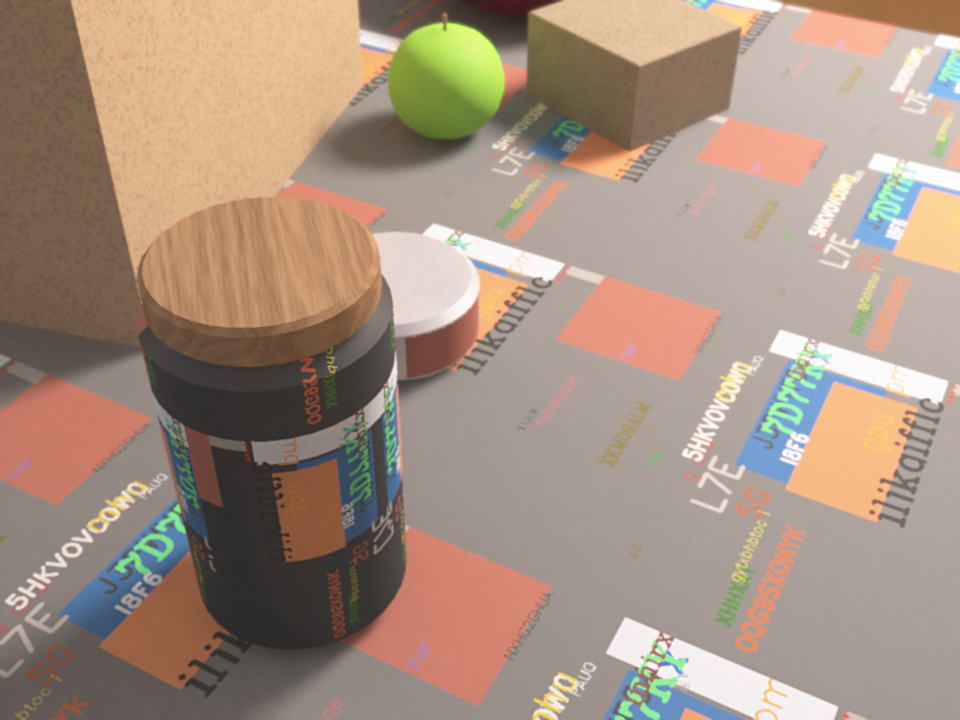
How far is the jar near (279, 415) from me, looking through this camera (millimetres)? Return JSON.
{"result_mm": 345}
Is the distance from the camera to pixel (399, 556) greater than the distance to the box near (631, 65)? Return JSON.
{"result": false}
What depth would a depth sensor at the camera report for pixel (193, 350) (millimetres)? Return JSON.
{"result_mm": 336}
